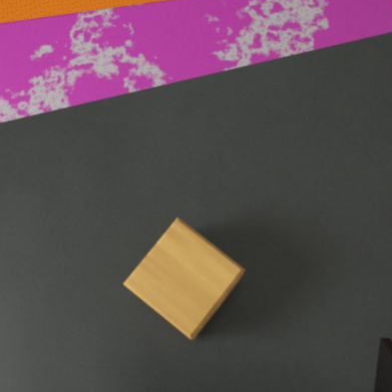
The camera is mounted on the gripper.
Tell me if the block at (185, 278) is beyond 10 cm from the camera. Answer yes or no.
yes
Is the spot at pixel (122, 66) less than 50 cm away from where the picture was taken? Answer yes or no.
yes
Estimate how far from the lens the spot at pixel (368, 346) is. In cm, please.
The spot at pixel (368, 346) sits about 23.6 cm away.
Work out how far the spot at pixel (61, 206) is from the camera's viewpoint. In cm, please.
Depth: 25.6 cm.
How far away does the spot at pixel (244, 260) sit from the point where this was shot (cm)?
Its depth is about 24.7 cm.
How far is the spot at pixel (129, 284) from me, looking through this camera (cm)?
It's roughly 21.2 cm from the lens.
